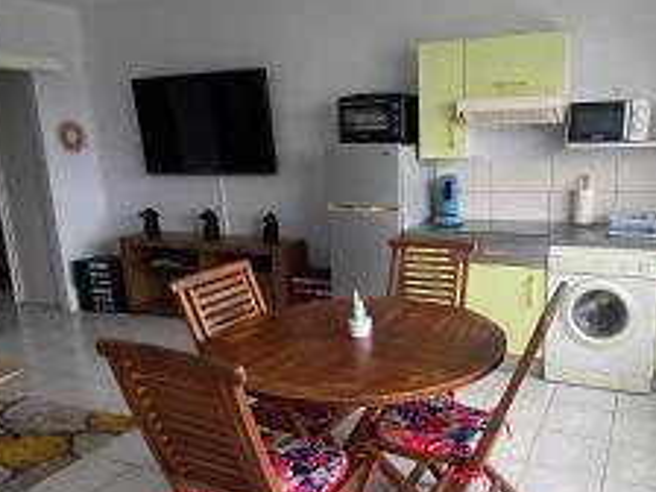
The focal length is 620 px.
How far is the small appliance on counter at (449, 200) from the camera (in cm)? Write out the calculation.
Edge pixels: (447, 172), (447, 229)
Actual span ≈ 36.2 cm
Apparent span = 229 - 172 = 57 px
Distance from the camera = focal length * actual span / apparent span = 620 * 36.2 / 57 = 393.8 cm
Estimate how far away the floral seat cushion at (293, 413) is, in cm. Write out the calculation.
Edge pixels: (251, 407), (335, 422)
Actual span ≈ 32.9 cm
Apparent span = sqrt((335 - 251)^2 + (422 - 407)^2) = 85 px
Distance from the camera = focal length * actual span / apparent span = 620 * 32.9 / 85 = 240.0 cm
